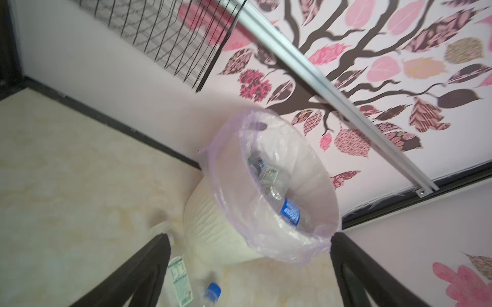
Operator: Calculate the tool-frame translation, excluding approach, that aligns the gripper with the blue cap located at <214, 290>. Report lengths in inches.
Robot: Shift 2.9 in to the left and 13.4 in down.
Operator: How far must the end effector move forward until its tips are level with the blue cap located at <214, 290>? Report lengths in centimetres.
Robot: Still 14.1 cm.
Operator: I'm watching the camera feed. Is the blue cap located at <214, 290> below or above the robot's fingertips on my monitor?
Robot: The blue cap located at <214, 290> appears below the robot's fingertips in the picture.
